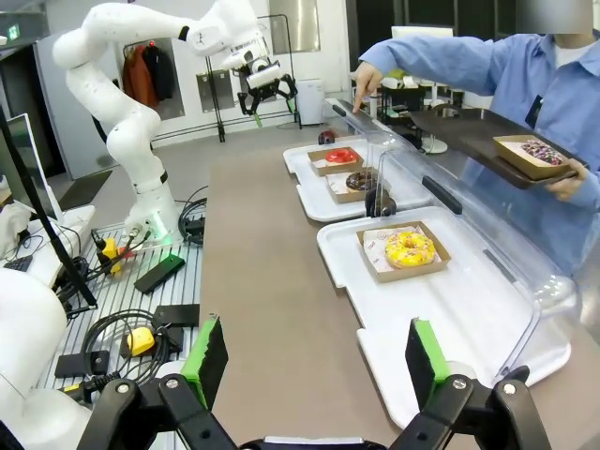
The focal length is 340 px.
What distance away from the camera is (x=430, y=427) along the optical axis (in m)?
0.07

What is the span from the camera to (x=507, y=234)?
0.37 metres

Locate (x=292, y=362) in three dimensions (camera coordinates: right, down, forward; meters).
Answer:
(-0.013, 0.188, 0.470)

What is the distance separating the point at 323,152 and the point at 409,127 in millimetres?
2587

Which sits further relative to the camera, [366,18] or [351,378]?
[366,18]

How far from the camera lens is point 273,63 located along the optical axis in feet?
2.30

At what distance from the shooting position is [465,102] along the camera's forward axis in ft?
9.66

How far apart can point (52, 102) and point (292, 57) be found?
3.05 m

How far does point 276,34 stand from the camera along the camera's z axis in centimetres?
354.1

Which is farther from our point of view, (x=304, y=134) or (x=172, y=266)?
(x=304, y=134)

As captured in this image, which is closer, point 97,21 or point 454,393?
point 454,393

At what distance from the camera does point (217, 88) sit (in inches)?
152.91

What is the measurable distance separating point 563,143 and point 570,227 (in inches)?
6.38

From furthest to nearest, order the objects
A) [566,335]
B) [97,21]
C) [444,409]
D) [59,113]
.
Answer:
[59,113] → [97,21] → [566,335] → [444,409]

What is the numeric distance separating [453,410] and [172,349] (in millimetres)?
698

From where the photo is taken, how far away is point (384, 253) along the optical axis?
62.3 cm

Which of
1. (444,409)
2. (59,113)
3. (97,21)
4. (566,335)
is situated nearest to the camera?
(444,409)

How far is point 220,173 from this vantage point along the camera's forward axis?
1050mm

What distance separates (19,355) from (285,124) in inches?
168.26

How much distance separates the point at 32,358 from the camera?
0.903ft

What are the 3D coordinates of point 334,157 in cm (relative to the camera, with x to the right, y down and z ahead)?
(9.8, -22.4, 98.6)

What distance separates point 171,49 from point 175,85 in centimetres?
47.6

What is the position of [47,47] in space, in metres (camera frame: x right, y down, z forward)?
(-3.039, -2.222, 2.800)
